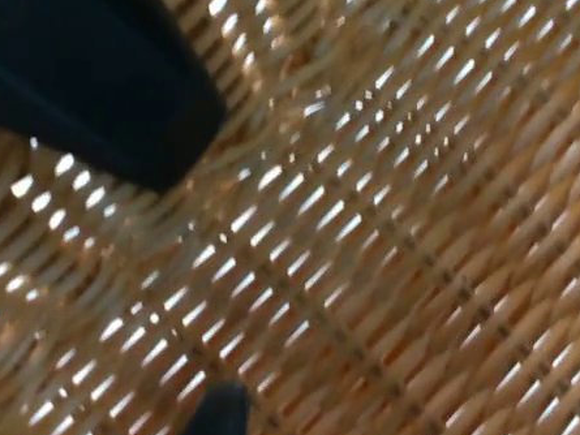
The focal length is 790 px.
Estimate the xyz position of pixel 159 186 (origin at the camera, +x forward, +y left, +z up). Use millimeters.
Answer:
(154, 25, 6)

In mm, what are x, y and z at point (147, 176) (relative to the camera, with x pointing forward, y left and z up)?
(150, 27, 8)

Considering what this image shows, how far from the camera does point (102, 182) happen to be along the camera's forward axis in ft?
0.568

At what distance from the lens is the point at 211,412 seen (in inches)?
4.09

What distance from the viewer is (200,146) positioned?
0.157 m

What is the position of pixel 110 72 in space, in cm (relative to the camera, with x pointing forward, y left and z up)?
(13.6, 3.1, 2.5)

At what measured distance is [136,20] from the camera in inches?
5.35

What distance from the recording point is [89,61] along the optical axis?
13.2cm

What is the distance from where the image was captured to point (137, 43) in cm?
13.8

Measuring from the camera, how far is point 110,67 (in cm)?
13.5

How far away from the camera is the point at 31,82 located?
12.4cm

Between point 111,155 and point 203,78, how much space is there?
24mm

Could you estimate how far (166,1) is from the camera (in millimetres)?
149
